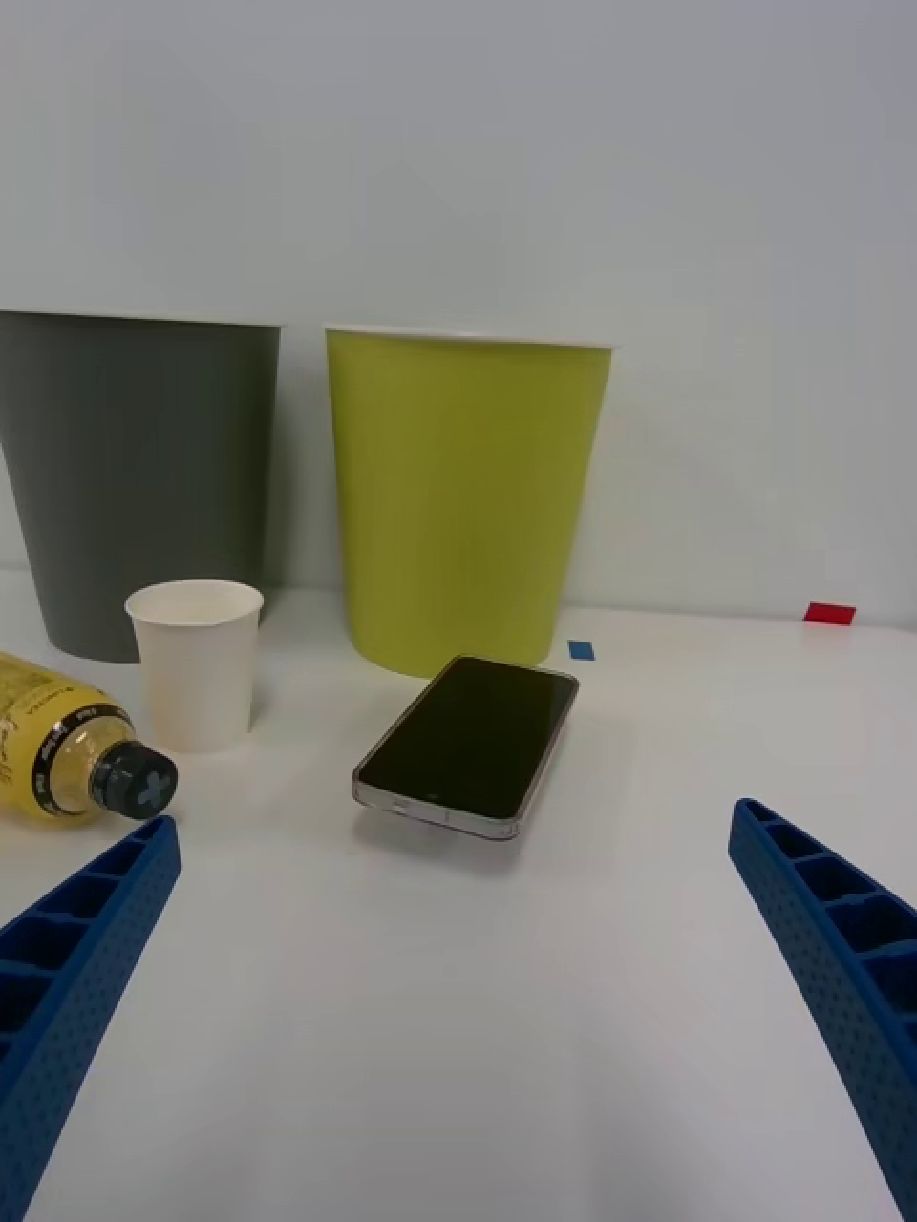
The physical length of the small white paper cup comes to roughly 4 in.
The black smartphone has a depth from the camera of 15 in.
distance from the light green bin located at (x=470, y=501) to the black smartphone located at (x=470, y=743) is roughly 7 in
